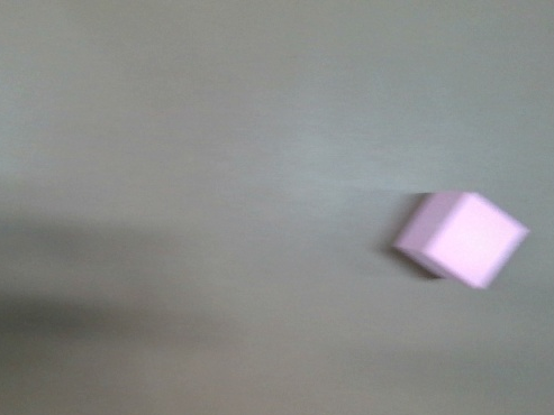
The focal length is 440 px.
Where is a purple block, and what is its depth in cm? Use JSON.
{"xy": [460, 236], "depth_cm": 35.6}
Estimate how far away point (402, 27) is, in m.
0.39
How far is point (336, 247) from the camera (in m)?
0.41
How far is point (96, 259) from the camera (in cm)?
41.5
